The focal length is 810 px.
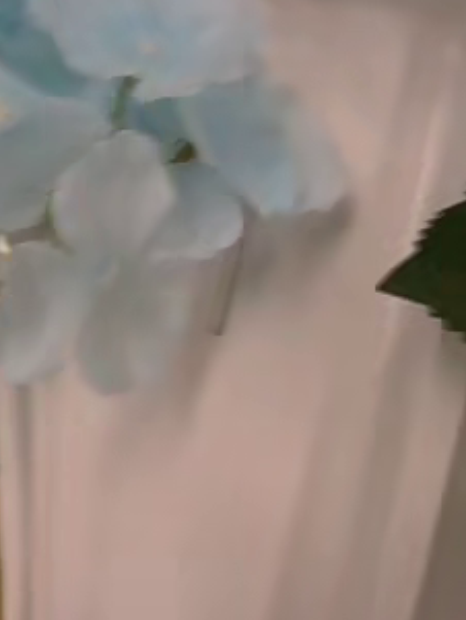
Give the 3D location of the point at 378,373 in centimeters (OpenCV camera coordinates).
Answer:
(4.5, 2.0, 25.2)

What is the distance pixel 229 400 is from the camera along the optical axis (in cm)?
25.1

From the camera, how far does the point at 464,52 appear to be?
0.828 ft

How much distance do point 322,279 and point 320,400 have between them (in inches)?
1.48

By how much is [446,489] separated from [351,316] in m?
0.061

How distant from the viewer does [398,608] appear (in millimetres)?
251

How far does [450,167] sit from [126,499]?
0.144 metres

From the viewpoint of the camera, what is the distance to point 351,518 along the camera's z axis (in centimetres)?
25.1

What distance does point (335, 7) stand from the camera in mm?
251

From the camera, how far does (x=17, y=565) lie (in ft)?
0.816

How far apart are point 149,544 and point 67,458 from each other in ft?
0.121

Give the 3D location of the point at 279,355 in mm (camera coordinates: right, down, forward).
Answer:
(14, 14, 251)

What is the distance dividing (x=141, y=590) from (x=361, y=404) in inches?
3.49

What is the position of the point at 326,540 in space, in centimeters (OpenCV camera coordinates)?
(2.9, 7.1, 25.1)

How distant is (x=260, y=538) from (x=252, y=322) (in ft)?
0.219

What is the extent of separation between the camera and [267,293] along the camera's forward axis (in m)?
0.251

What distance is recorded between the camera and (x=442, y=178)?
0.252 m

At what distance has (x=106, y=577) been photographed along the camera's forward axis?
0.249m
